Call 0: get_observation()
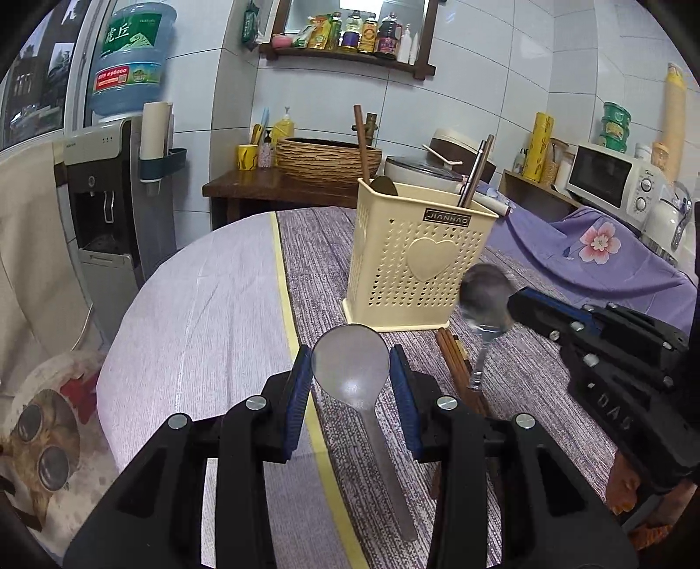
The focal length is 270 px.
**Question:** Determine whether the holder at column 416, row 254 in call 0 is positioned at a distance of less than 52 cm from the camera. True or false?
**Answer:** True

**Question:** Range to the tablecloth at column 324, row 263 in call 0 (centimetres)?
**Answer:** About 41 cm

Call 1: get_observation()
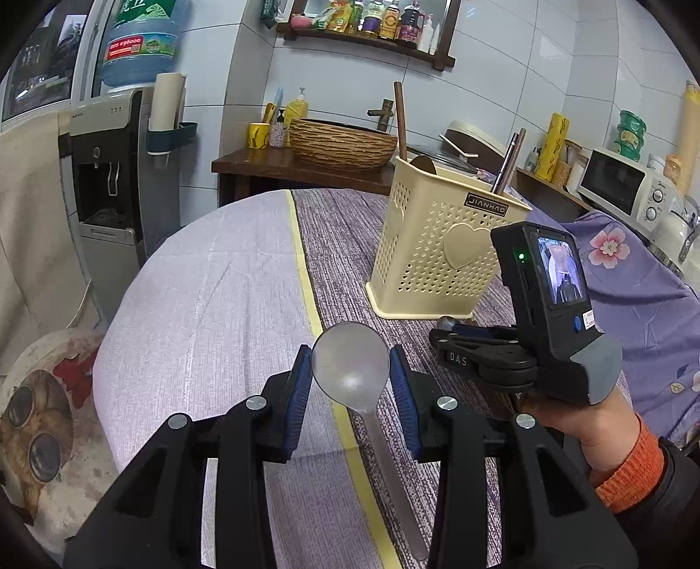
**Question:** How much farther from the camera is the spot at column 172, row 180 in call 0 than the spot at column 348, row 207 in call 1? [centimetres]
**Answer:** 25 cm

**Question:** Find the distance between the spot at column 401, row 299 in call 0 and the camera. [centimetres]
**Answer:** About 29 cm

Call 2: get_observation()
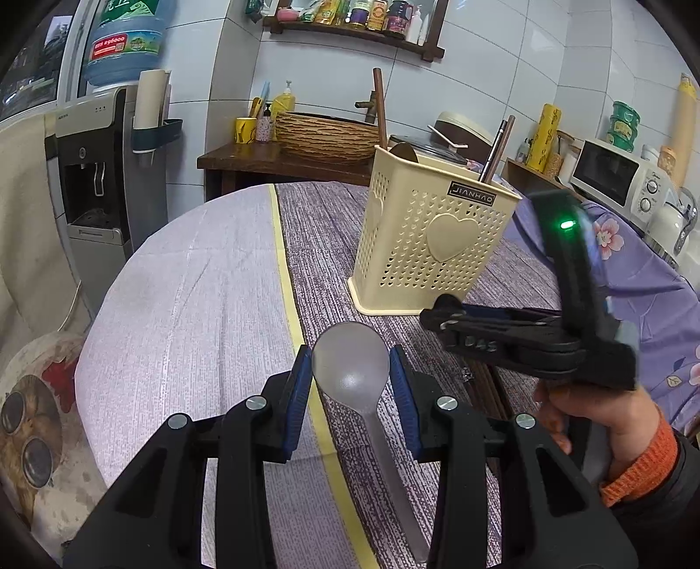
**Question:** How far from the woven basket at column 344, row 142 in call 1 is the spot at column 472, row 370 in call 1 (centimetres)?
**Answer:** About 74 cm

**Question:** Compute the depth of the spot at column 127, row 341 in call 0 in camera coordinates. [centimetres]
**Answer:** About 22 cm

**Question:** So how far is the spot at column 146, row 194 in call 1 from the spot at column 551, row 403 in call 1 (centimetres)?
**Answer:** About 94 cm

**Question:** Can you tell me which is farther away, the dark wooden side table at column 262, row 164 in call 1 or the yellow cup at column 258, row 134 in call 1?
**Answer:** The yellow cup

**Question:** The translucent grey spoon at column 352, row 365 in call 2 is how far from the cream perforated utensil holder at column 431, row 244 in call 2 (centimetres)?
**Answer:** About 15 cm

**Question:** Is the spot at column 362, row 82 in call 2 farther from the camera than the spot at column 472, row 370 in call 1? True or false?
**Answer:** True

